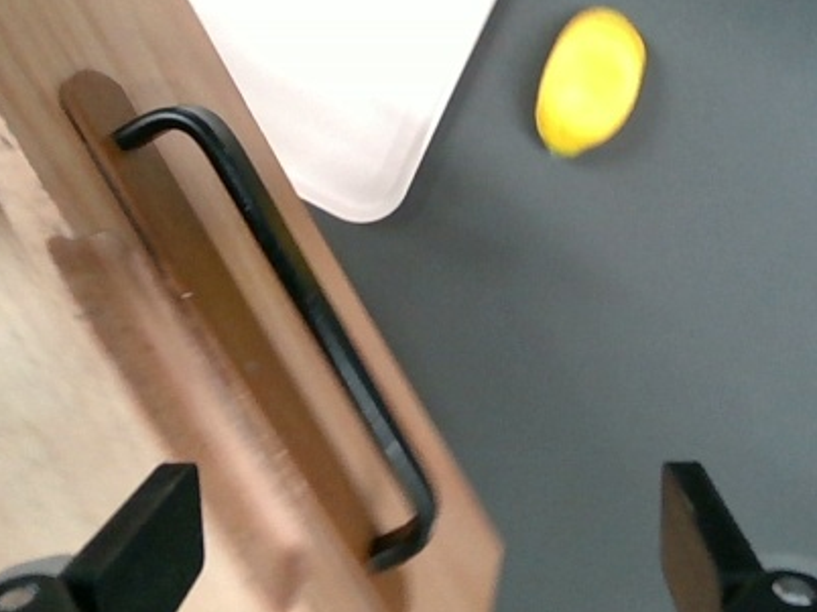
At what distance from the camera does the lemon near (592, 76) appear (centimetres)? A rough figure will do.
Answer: Depth: 43 centimetres.
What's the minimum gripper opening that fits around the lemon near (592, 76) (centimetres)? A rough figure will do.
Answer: Looks like 5 centimetres.
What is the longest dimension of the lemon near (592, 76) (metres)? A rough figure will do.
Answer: Somewhere around 0.08 metres.
